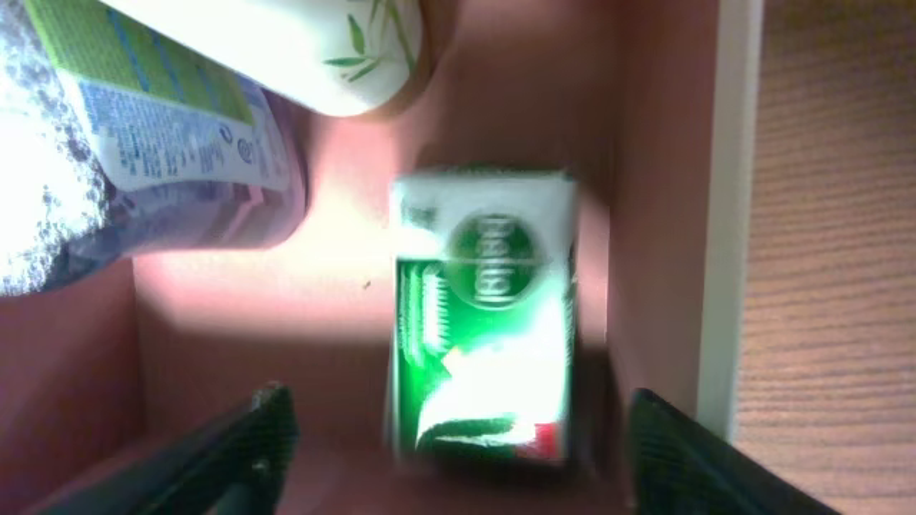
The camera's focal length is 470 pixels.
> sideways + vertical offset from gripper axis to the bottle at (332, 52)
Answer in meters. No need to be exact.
In gripper coordinates, pointing the fingers straight at the bottle at (332, 52) calls for a shift of 0.02 m to the left and 0.07 m up.
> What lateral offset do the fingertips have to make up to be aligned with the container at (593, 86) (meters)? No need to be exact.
Roughly 0.05 m to the right for the container at (593, 86).
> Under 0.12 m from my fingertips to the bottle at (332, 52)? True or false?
True
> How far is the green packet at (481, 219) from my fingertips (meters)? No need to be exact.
Looks like 0.06 m.
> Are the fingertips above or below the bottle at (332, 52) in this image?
In the image, the fingertips are below the bottle at (332, 52).
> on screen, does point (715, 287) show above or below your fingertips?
In the shot, point (715, 287) is above the fingertips.
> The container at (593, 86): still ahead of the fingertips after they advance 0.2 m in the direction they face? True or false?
False
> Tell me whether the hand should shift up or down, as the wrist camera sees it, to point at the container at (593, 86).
Head up to aim at the container at (593, 86).
